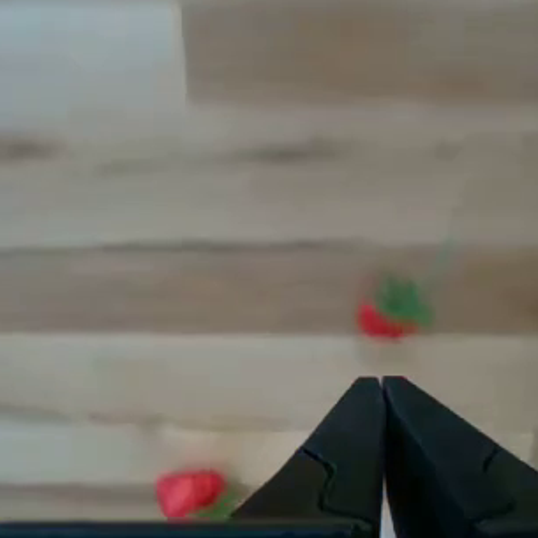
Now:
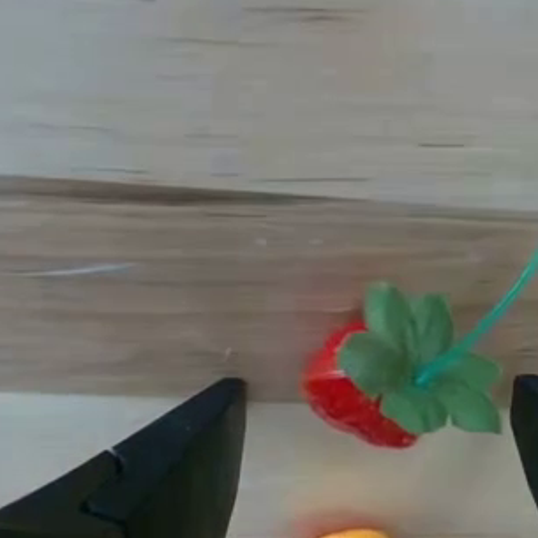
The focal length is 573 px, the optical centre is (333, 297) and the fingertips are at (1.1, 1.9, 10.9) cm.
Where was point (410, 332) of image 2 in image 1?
[398, 293]
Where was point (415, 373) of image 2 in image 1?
[402, 307]
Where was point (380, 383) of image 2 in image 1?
[387, 308]
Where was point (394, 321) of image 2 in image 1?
[391, 289]
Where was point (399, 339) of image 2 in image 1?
[393, 296]
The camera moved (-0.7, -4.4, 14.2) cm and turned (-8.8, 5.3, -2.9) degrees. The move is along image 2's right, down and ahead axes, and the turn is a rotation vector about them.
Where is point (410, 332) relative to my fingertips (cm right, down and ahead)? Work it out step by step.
Match in image 1: (398, 293)
Lens distortion: small
With the camera's turn undone = (398, 293) rotated by (8.8, -5.3, 2.9) degrees = (347, 206)
Disparity in y = 206 - 332 = -126 px
Pixels from centre = 206 - 297 = -91 px
Depth = (focal length × move down - pixels from centre × move ahead) / disparity = (573 × (-4.4) - (-91) × 14.2) / (-126) = (-2521.2 - (-1292.2)) / (-126) = -1229 / (-126) = 9.8 cm
Right of the camera = (x - centre x) × depth / focal length = (410 - 333) × 9.8 / 573 = 1.3 cm
Down from the camera = (y - centre y) × depth / focal length = (332 - 297) × 9.8 / 573 = 0.6 cm
From the fingertips = (right, down, depth) - fingertips = (1.3, 0.6, 9.8) - (1.1, 1.9, 10.9) = (0.2, -1.3, -1.1) cm
Would the fingertips close on that exact spot? maybe
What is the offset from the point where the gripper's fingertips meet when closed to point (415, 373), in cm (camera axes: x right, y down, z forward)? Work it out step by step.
Match in image 1: (402, 307)
Lens distortion: small
With the camera's turn undone = (402, 307) rotated by (8.8, -5.3, 2.9) degrees = (351, 221)
Disparity in y = 221 - 373 = -152 px
Pixels from centre = 221 - 297 = -76 px
Depth = (focal length × move down - pixels from centre × move ahead) / disparity = (573 × (-4.4) - (-76) × 14.2) / (-152) = (-2521.2 - (-1079.2)) / (-152) = -1442 / (-152) = 9.5 cm
Right of the camera = (x - centre x) × depth / focal length = (415 - 333) × 9.5 / 573 = 1.4 cm
Down from the camera = (y - centre y) × depth / focal length = (373 - 297) × 9.5 / 573 = 1.3 cm
From the fingertips = (right, down, depth) - fingertips = (1.4, 1.3, 9.5) - (1.1, 1.9, 10.9) = (0.3, -0.6, -1.4) cm
Would the fingertips close on that exact spot? maybe
